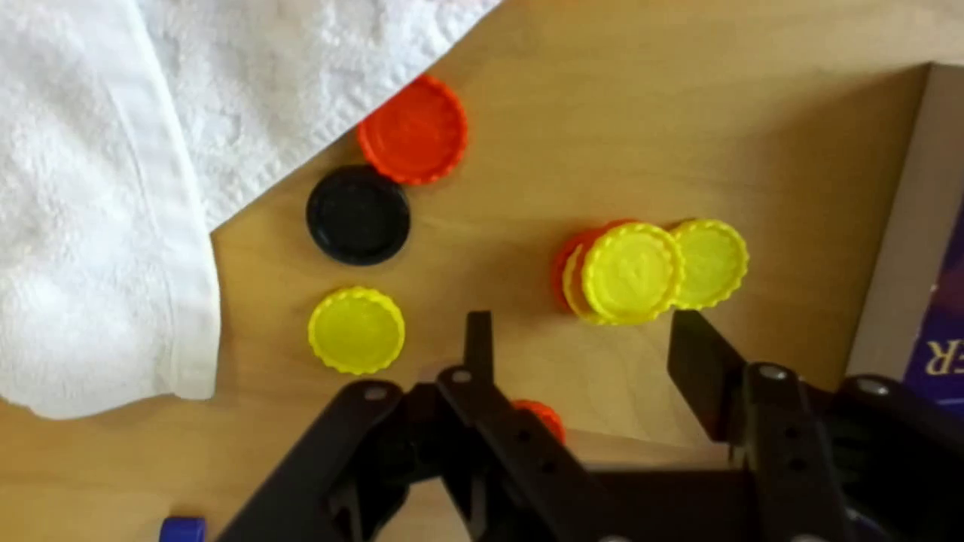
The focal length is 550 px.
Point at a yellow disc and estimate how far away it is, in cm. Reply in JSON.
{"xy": [356, 324], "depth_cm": 18.6}
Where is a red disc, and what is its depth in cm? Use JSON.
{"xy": [413, 132], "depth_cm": 16.1}
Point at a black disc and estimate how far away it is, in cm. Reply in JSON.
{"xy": [359, 220], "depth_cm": 17.1}
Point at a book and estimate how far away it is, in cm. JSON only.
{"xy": [908, 339], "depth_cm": 17.6}
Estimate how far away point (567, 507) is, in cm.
7.7
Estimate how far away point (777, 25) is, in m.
0.158
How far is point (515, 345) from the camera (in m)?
0.198
